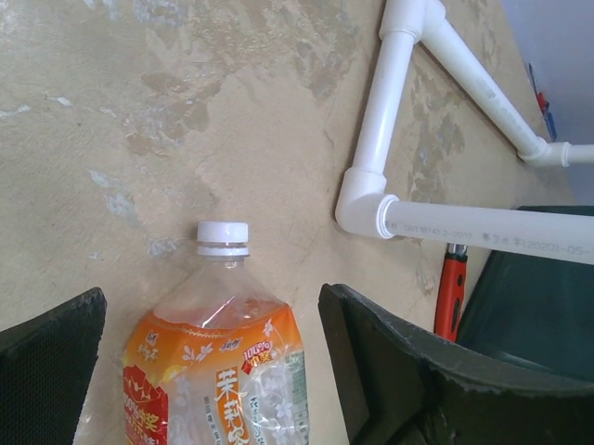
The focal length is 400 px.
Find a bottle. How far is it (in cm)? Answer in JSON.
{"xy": [213, 366], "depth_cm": 21.2}
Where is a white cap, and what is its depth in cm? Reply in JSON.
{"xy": [216, 232], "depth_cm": 22.8}
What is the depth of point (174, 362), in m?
0.20
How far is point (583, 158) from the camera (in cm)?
51.0
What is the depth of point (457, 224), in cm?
25.0
